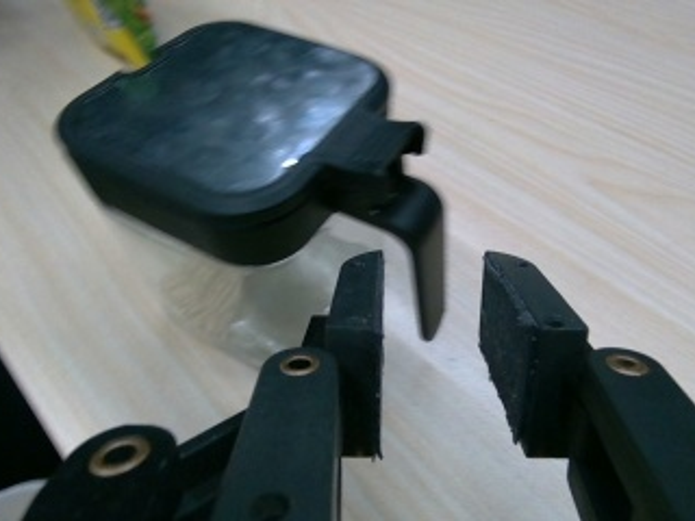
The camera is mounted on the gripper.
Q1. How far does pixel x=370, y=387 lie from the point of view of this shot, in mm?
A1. 74 millimetres.

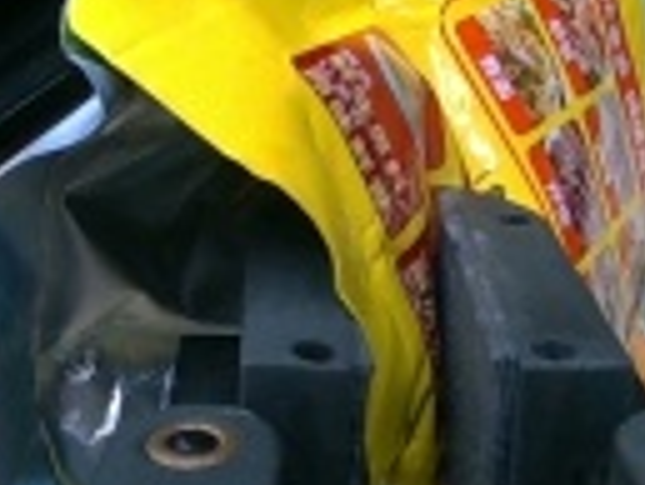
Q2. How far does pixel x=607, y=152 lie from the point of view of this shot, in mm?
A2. 165 millimetres.

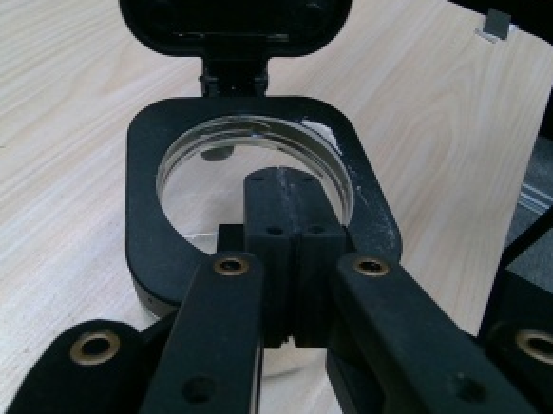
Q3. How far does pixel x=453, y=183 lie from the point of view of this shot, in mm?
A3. 253 millimetres.

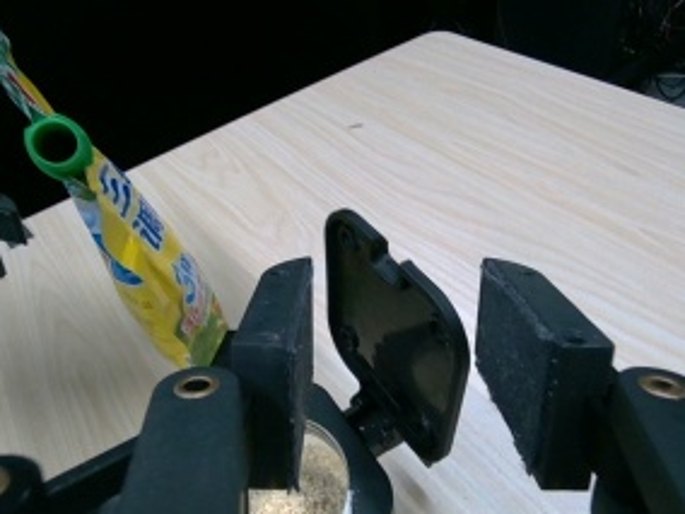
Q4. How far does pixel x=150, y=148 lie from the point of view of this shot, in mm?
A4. 1272 millimetres.

